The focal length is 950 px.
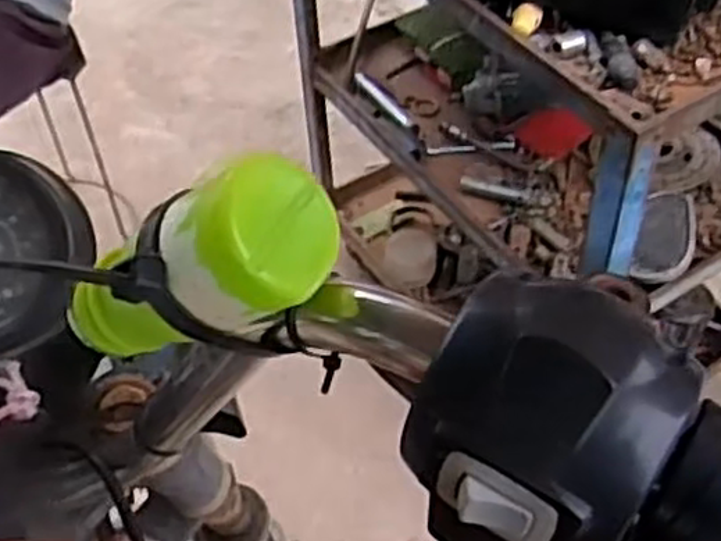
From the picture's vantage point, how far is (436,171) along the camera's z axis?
125.5 cm

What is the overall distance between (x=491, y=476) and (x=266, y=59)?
203.6 centimetres

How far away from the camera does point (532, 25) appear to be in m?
0.953

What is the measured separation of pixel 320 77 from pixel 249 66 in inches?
32.31

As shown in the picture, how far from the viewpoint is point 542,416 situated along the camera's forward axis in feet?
0.702

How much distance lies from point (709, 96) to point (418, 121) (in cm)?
53.8

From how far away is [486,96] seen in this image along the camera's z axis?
1302 millimetres

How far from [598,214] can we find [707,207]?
0.353 metres

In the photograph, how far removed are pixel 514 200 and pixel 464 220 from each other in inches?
3.48

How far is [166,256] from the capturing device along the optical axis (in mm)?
263

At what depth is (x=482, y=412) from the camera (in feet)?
0.719

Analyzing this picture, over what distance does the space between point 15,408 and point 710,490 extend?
30.3cm

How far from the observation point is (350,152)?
181.5 cm

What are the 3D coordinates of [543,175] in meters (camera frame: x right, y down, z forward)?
(0.246, -0.127, 1.254)

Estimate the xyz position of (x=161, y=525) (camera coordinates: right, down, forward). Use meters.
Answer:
(-0.133, 0.172, 0.657)

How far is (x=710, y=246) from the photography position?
1.155 metres

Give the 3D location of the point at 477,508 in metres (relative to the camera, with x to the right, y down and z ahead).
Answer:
(0.027, 0.055, 0.221)

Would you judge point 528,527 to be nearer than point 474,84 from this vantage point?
Yes

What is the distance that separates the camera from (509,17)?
98.9cm
